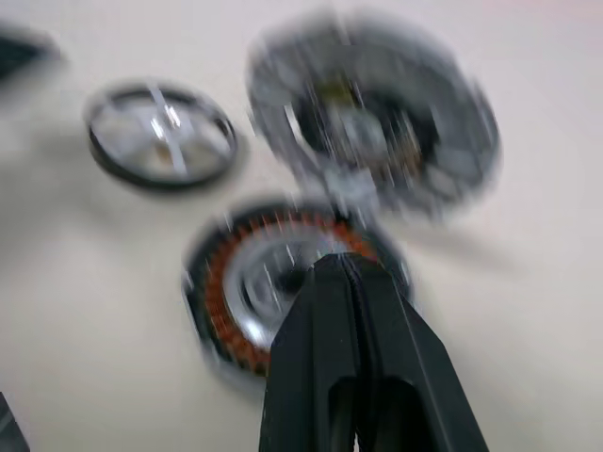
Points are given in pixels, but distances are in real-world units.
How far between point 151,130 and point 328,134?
121 mm

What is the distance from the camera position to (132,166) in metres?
0.20

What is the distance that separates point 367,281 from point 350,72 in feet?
0.25

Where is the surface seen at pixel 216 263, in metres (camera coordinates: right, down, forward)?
(-0.035, 0.016, 0.160)

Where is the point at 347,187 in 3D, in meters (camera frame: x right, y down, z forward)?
(0.022, -0.017, 0.165)

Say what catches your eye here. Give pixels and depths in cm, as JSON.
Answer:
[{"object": "housing", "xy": [284, 283], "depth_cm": 15.8}]

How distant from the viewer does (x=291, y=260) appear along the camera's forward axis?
166 millimetres

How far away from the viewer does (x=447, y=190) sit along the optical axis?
13.4cm

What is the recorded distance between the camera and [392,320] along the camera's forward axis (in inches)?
2.63

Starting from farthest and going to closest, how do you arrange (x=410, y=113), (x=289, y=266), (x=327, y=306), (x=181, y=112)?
(x=181, y=112), (x=289, y=266), (x=410, y=113), (x=327, y=306)

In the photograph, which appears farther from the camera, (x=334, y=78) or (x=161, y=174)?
(x=161, y=174)

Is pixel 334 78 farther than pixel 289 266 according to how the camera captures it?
No

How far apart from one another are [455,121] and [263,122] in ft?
0.24

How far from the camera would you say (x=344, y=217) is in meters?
0.18

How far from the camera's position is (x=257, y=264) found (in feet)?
0.54

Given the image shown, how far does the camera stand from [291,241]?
0.567 ft

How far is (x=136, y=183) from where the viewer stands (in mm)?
198
